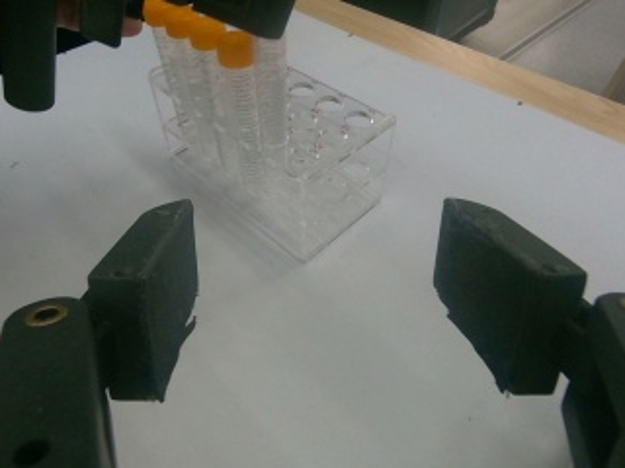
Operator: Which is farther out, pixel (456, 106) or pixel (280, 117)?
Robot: pixel (456, 106)
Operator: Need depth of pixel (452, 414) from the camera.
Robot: about 0.218 m
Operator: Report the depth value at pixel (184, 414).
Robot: about 0.212 m
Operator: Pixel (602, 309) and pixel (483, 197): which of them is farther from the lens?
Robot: pixel (483, 197)
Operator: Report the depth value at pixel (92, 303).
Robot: about 0.069 m
